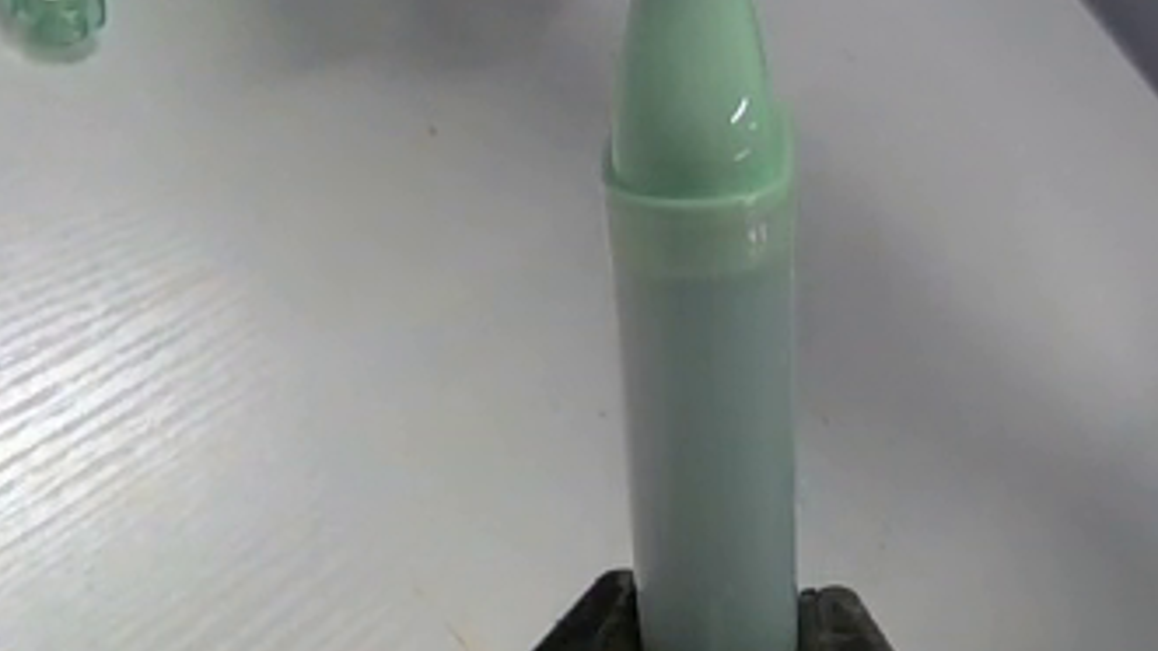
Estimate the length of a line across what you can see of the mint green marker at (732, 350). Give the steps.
Physical size: about 1.4 cm
Endpoints: (626, 352), (793, 350)
Size in pixels = sqrt((793 - 626)^2 + (352 - 350)^2) = 167 px
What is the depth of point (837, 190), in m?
0.48
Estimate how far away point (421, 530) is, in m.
0.32
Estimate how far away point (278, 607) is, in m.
0.29
